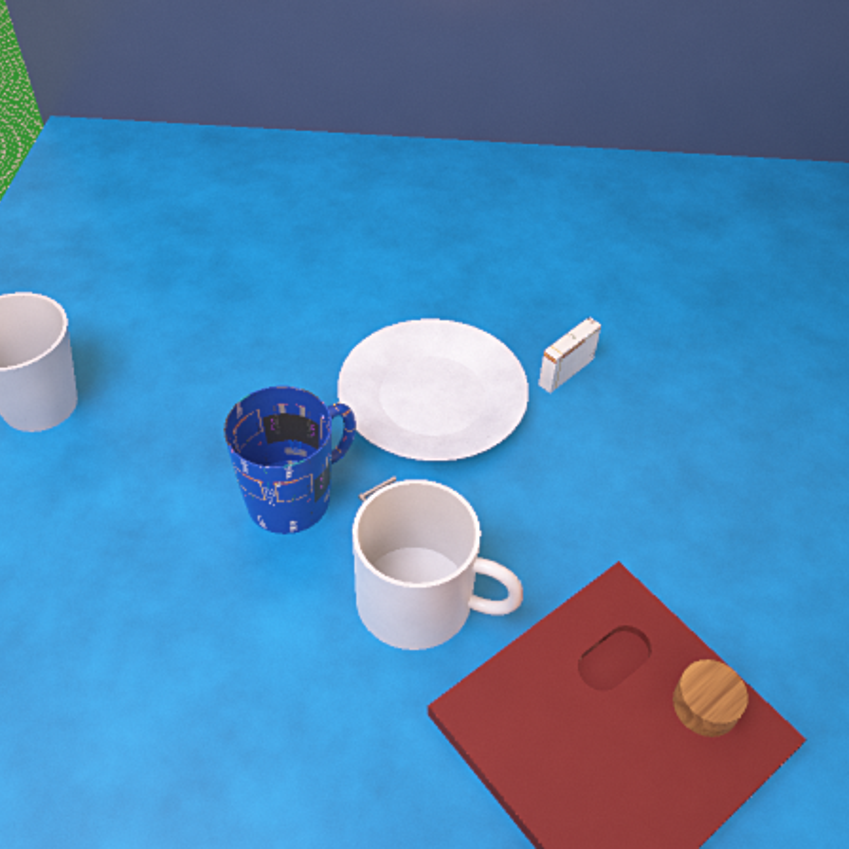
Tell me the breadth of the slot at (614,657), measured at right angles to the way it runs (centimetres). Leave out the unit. 3.2
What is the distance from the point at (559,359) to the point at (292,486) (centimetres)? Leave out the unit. 27.0
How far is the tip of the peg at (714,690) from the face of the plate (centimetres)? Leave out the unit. 2.2
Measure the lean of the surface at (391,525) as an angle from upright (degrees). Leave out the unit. 0
